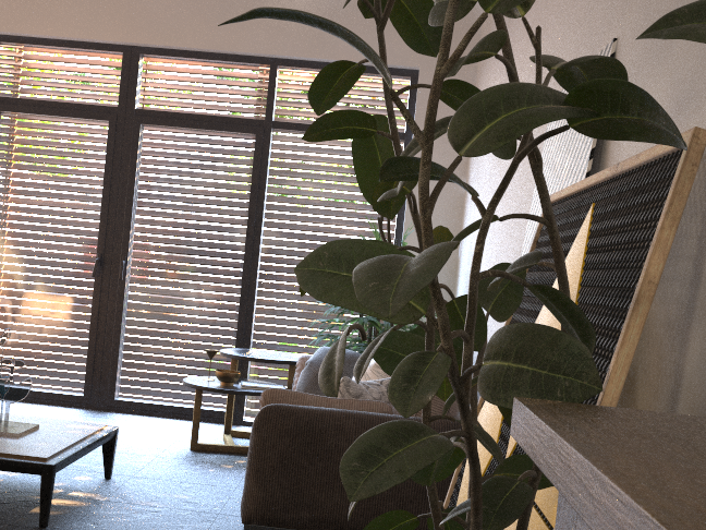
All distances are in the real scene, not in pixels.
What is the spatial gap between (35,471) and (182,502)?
95cm

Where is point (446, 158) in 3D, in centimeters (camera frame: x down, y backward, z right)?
(-81, -747, 71)

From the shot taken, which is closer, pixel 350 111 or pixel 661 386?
pixel 350 111

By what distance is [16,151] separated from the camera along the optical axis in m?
7.73

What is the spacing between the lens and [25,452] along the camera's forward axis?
4395 millimetres

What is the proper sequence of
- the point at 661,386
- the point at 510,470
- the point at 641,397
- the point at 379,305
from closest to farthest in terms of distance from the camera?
the point at 379,305
the point at 510,470
the point at 661,386
the point at 641,397

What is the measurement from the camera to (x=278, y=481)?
4099 millimetres

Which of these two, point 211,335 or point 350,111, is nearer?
point 350,111

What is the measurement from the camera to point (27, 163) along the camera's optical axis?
7.73 metres

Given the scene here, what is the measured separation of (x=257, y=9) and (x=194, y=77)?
6.95 meters

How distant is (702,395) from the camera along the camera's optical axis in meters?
1.78

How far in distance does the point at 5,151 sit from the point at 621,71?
716 cm

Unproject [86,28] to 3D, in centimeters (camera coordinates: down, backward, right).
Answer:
(-185, -755, -209)

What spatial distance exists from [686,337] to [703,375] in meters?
0.13

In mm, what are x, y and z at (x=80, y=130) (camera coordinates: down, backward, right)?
(-1083, -7722, -2199)

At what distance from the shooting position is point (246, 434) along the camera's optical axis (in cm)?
704

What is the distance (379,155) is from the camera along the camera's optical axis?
7.17 feet

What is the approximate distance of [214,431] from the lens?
7196 mm

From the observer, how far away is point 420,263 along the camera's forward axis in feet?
3.03

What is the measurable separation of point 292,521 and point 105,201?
4.23 m

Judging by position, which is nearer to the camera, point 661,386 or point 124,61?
point 661,386

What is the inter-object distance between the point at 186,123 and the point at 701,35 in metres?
7.01

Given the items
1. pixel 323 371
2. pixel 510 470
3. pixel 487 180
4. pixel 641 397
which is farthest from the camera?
pixel 487 180
